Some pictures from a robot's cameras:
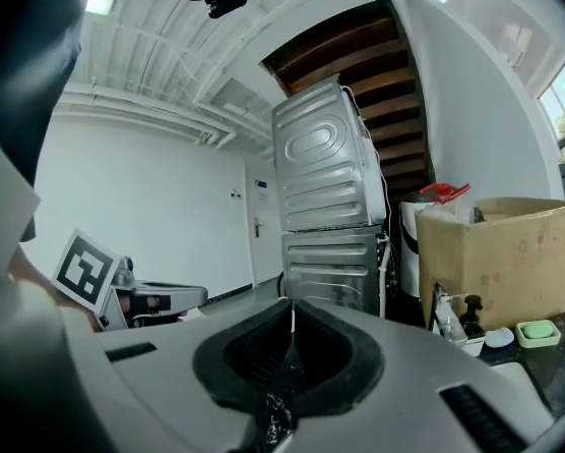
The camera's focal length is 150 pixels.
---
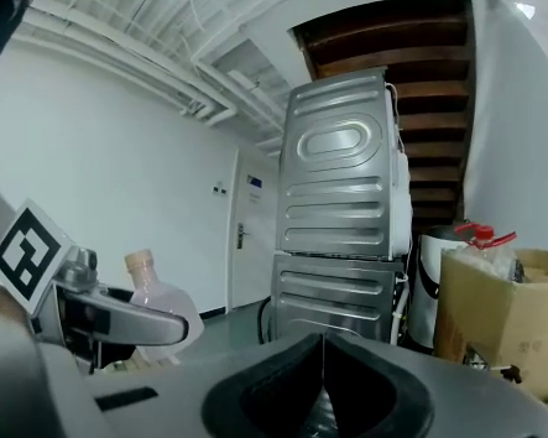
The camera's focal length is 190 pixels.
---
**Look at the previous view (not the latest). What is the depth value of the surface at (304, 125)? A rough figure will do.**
0.7m, roughly.

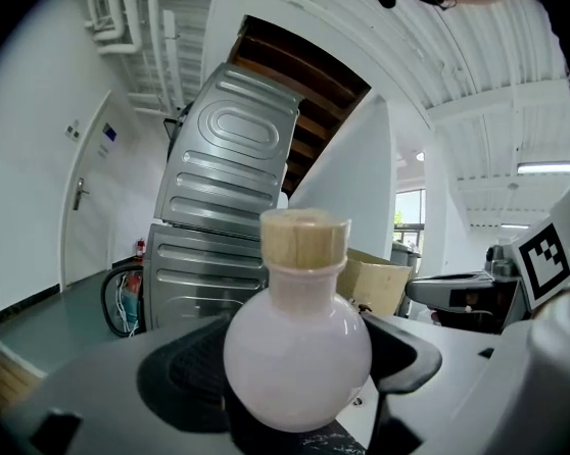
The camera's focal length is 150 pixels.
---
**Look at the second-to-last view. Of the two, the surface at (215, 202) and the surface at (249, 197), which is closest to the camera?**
It looks like the surface at (215, 202) is nearer.

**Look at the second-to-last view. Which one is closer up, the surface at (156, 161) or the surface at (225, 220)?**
the surface at (156, 161)

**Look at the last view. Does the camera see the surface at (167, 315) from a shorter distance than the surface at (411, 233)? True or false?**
True

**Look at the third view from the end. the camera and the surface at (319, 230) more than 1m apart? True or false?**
False

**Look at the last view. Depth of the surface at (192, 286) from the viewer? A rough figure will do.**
Looks like 0.5m.

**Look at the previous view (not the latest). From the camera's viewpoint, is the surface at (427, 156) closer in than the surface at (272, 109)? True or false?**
True

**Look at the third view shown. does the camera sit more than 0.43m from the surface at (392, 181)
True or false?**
True

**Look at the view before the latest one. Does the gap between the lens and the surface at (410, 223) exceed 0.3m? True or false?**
True

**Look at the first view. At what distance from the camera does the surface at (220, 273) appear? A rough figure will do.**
Roughly 2.1m from the viewpoint.

